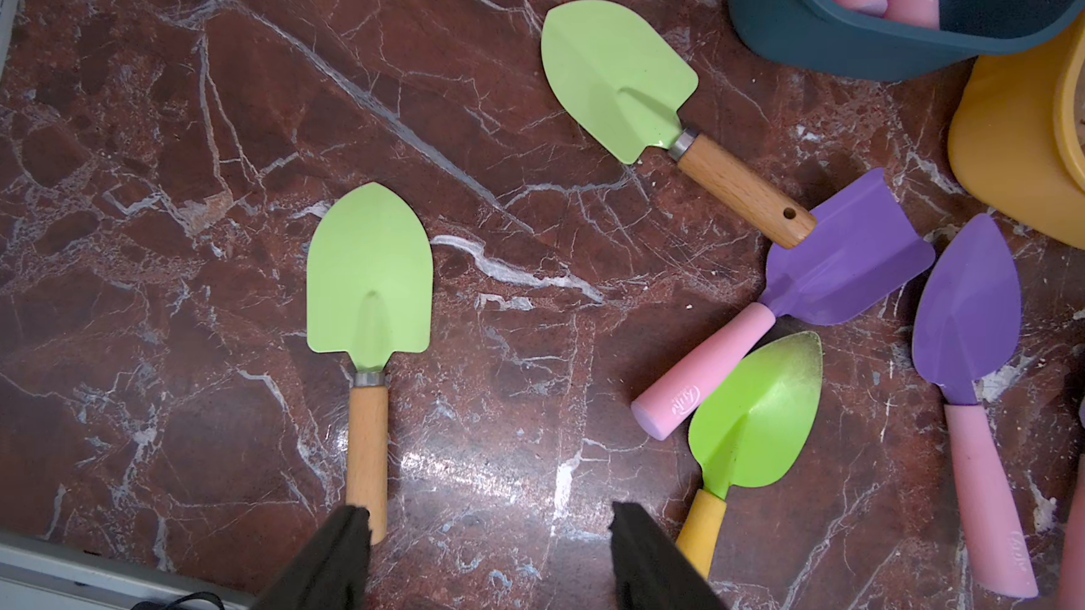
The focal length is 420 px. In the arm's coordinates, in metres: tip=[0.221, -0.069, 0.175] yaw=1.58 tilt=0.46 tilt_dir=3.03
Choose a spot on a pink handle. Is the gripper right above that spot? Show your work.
Pink handle: at (702, 371)
Spot straight below the gripper: (471, 372)
Error right in the picture ≈ 0.135 m
Error up in the picture ≈ 0.005 m
Picture right, in the arm's axes = (cos(yaw), sin(yaw)) = (cos(1.58), sin(1.58)) = (-0.009, 1.000)
Picture up, in the arm's axes = (-sin(yaw), cos(yaw)) = (-1.000, -0.009)
Move = error right × picture right + error up × picture up = 0.135 × (-0.009, 1.000) + 0.005 × (-1.000, -0.009) = (-0.006, 0.135) m
Goal = tip + move = (0.221, -0.069) + (-0.006, 0.135) = (0.215, 0.066) m
Length of the move = √((-0.006)² + 0.135²) = 0.135 m
Lined up (within 0.02 m)? 0.135 ≥ 0.02, so no
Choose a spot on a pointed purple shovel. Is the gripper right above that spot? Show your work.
Pointed purple shovel: at (971, 305)
Spot straight below the gripper: (471, 372)
Error right in the picture ≈ 0.321 m
Error up in the picture ≈ 0.039 m
Picture right, in the arm's axes = (cos(yaw), sin(yaw)) = (cos(1.58), sin(1.58)) = (-0.009, 1.000)
Picture up, in the arm's axes = (-sin(yaw), cos(yaw)) = (-1.000, -0.009)
Move = error right × picture right + error up × picture up = 0.321 × (-0.009, 1.000) + 0.039 × (-1.000, -0.009) = (-0.042, 0.321) m
Goal = tip + move = (0.221, -0.069) + (-0.042, 0.321) = (0.179, 0.252) m
Length of the move = √((-0.042)² + 0.321²) = 0.324 m
Lined up (within 0.02 m)? 0.324 ≥ 0.02, so no
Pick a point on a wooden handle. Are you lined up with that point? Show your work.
Wooden handle: at (715, 169)
Spot straight below the gripper: (471, 372)
Error right in the picture ≈ 0.141 m
Error up in the picture ≈ 0.115 m
Picture right, in the arm's axes = (cos(yaw), sin(yaw)) = (cos(1.58), sin(1.58)) = (-0.009, 1.000)
Picture up, in the arm's axes = (-sin(yaw), cos(yaw)) = (-1.000, -0.009)
Move = error right × picture right + error up × picture up = 0.141 × (-0.009, 1.000) + 0.115 × (-1.000, -0.009) = (-0.116, 0.140) m
Goal = tip + move = (0.221, -0.069) + (-0.116, 0.140) = (0.105, 0.071) m
Length of the move = √((-0.116)² + 0.140²) = 0.182 m
Lined up (within 0.02 m)? 0.182 ≥ 0.02, so no
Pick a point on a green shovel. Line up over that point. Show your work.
Green shovel: at (367, 251)
Spot straight below the gripper: (471, 372)
Error right in the picture ≈ -0.062 m
Error up in the picture ≈ 0.071 m
Picture right, in the arm's axes = (cos(yaw), sin(yaw)) = (cos(1.58), sin(1.58)) = (-0.009, 1.000)
Picture up, in the arm's axes = (-sin(yaw), cos(yaw)) = (-1.000, -0.009)
Move = error right × picture right + error up × picture up = -0.062 × (-0.009, 1.000) + 0.071 × (-1.000, -0.009) = (-0.070, -0.063) m
Goal = tip + move = (0.221, -0.069) + (-0.070, -0.063) = (0.151, -0.132) m
Length of the move = √((-0.070)² + (-0.063)²) = 0.094 m
Lined up already (within 0.02 m)? 0.094 ≥ 0.02, so no
